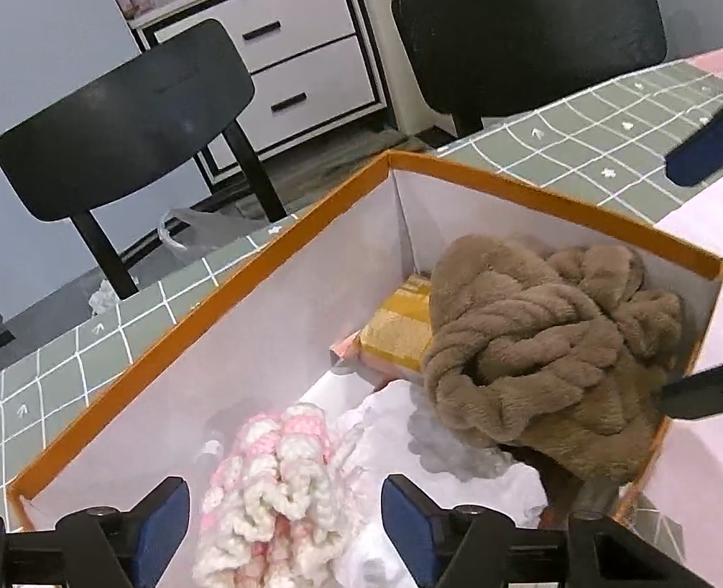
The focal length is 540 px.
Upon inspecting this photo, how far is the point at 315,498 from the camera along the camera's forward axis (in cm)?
18.5

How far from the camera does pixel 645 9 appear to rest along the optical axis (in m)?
0.619

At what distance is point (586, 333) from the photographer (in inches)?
8.81

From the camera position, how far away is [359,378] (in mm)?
347

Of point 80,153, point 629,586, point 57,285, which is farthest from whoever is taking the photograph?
point 57,285

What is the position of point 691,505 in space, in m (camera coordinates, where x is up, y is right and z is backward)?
(-0.108, 0.188, -0.241)

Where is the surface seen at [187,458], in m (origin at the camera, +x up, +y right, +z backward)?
(-0.093, -0.098, -0.284)

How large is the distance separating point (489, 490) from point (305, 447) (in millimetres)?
78

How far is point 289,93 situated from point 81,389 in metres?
1.688

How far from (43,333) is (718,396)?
1977 millimetres

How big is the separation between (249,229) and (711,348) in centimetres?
58.5

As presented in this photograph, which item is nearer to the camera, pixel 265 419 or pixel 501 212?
pixel 265 419

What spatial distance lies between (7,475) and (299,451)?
31.4 cm

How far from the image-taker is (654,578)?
0.224ft

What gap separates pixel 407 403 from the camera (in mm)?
259

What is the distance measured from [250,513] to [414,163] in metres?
0.228

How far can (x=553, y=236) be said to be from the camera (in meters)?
0.285

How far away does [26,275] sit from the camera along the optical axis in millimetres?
1671

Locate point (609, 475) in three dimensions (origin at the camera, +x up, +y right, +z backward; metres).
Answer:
(-0.072, 0.106, -0.199)

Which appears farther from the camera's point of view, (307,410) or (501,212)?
(501,212)

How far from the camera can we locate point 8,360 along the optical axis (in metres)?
1.640

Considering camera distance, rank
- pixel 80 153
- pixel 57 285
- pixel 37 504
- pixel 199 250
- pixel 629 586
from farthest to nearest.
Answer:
pixel 57 285, pixel 80 153, pixel 199 250, pixel 37 504, pixel 629 586
